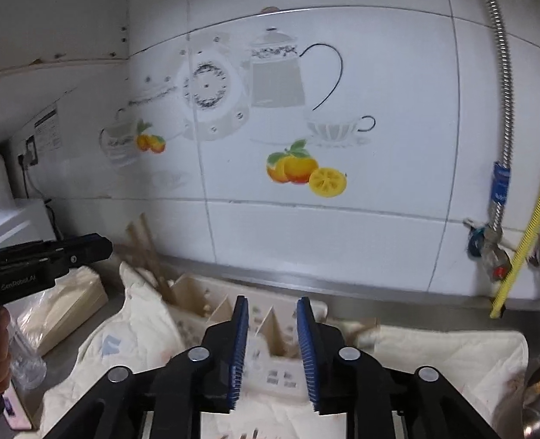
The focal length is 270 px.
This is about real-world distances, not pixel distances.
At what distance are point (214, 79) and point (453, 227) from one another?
0.356 metres

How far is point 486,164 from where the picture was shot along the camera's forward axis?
23.0 centimetres

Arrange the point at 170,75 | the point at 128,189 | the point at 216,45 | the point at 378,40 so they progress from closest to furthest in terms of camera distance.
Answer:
the point at 378,40 → the point at 216,45 → the point at 170,75 → the point at 128,189

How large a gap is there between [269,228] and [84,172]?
0.431 meters

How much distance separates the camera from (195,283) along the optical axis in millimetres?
344

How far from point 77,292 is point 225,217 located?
0.388 meters

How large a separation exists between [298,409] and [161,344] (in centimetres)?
25.2

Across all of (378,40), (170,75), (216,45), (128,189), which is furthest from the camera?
(128,189)

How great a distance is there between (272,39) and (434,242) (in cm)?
31.8

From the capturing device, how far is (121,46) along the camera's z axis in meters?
0.307

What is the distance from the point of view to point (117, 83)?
0.353 metres

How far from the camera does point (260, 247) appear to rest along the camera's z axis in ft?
1.267

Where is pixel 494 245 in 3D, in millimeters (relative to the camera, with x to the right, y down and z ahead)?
(253, 24, 218)

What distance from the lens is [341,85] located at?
0.859 feet

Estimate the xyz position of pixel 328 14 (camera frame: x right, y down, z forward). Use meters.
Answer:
(0.065, -0.234, 0.229)

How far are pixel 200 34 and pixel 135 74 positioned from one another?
5.23 inches

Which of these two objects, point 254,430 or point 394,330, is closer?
point 254,430

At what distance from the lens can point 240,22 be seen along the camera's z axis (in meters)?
0.263

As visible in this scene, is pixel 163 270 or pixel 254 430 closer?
pixel 254 430

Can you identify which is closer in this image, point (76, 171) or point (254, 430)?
point (254, 430)

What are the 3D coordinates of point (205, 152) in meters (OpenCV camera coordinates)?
(-0.089, -0.093, 0.354)

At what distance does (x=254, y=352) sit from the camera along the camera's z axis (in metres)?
0.258

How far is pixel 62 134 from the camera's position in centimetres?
45.2
